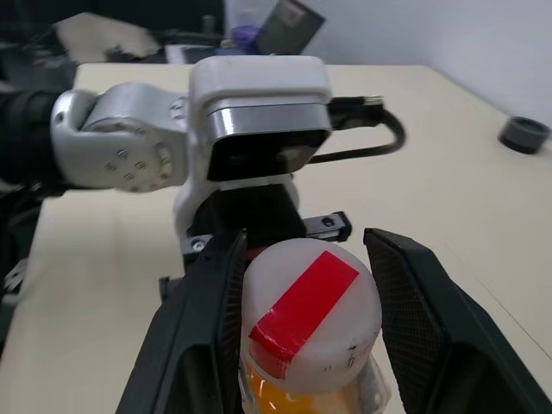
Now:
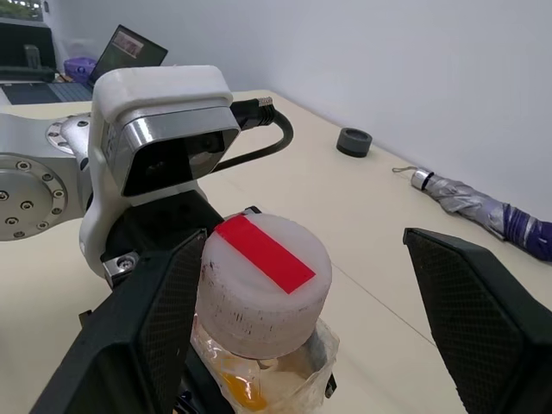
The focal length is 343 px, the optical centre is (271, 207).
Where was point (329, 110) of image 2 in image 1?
[499, 94]
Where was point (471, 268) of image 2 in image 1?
on the gripper
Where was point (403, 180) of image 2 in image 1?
out of view
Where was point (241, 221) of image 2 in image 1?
moved
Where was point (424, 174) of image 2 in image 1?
out of view
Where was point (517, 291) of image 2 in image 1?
on the gripper
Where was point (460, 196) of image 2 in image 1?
out of view
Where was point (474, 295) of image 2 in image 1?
on the gripper
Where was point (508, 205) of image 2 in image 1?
out of view
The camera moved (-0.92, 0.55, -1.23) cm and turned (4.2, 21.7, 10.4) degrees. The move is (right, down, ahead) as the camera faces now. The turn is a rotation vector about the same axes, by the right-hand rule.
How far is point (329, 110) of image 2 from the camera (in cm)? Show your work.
Same point in image 1: (499, 94)
Lens distortion: small
Corrected for the turn = (499, 94) rotated by (-4.2, -21.7, -10.4) degrees = (324, 113)
Shift in x = 324 − 329 = -5 px, too small to triangulate
Depth by eye ≈ 80.0 cm
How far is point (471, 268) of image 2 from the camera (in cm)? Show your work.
Same point in image 1: it moves with the camera, so can't triangulate
Depth by eye ≈ 7.2 cm
